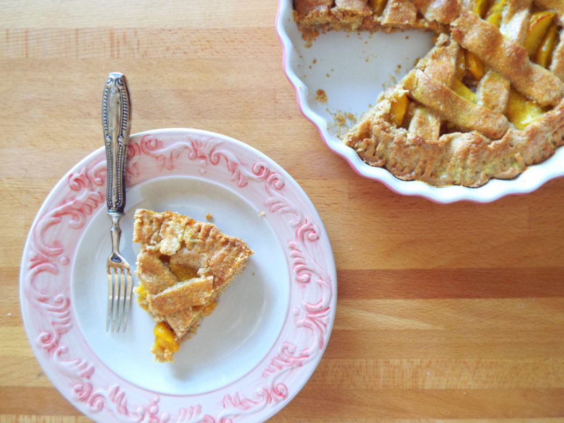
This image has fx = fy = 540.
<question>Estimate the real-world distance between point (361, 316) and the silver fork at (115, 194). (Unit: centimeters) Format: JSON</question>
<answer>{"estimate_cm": 19}</answer>
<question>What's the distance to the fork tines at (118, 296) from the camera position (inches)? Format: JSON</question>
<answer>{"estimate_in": 15}</answer>
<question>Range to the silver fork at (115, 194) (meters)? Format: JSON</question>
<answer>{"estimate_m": 0.37}</answer>
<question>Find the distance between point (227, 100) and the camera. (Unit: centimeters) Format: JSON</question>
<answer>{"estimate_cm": 39}</answer>
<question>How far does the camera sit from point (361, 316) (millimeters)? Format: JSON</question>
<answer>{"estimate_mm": 390}</answer>
